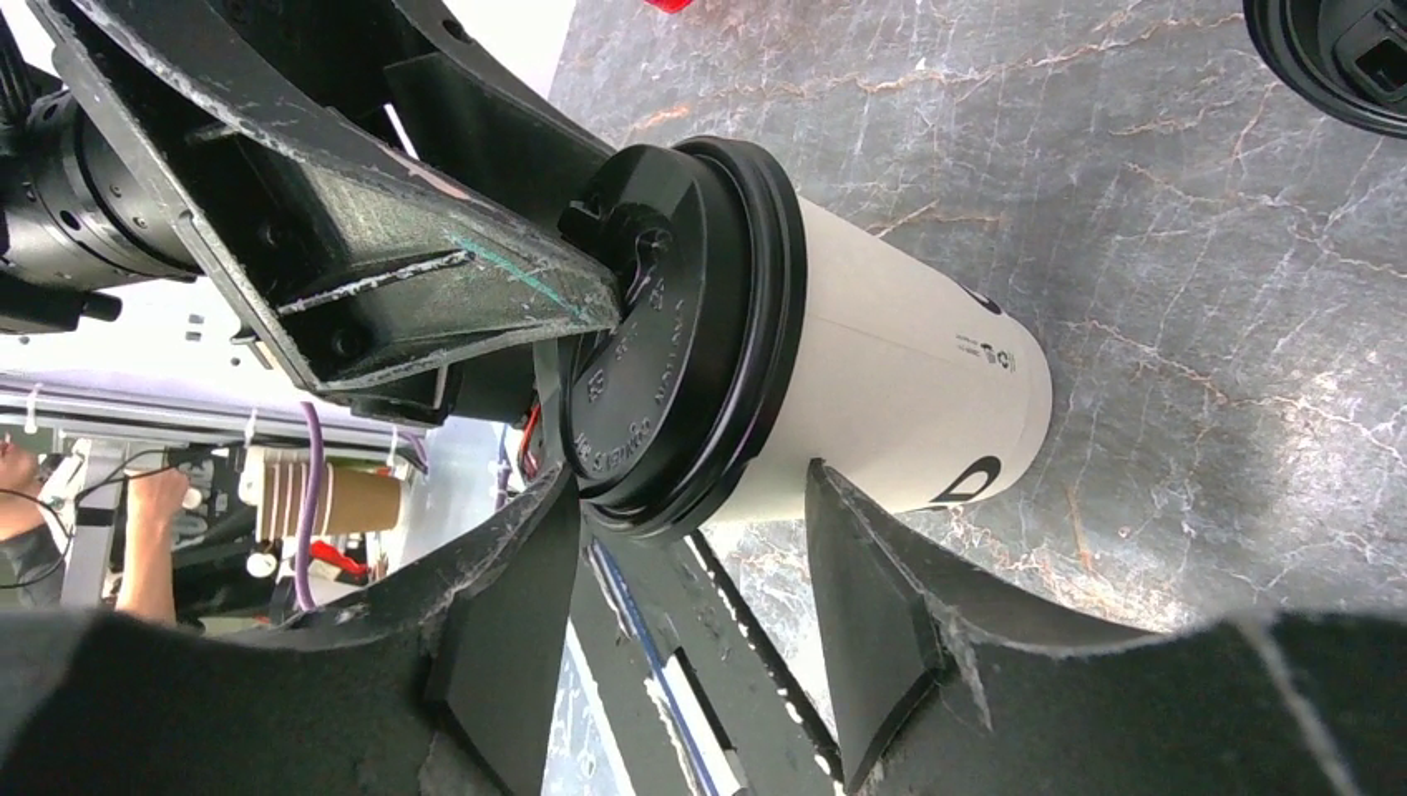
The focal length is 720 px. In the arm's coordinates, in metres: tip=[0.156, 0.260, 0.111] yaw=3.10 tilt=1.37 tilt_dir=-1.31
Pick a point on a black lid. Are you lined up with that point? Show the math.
Black lid: at (1331, 42)
Going straight down, the gripper lands at: (692, 480)
Offset right in the picture ≈ 0.100 m
Offset up in the picture ≈ 0.085 m
Picture right, in the arm's axes = (cos(yaw), sin(yaw)) = (cos(3.10), sin(3.10)) = (-0.999, 0.042)
Picture up, in the arm's axes = (-sin(yaw), cos(yaw)) = (-0.042, -0.999)
Move = offset right * picture right + offset up * picture up = 0.100 * (-0.999, 0.042) + 0.085 * (-0.042, -0.999) = (-0.103, -0.081) m
Goal = tip + move = (0.156, 0.260) + (-0.103, -0.081) = (0.053, 0.179) m
Distance to move = sqrt((-0.103)^2 + (-0.081)^2) = 0.131 m
Lined up (within 0.02 m)? 0.131 >= 0.02, so no
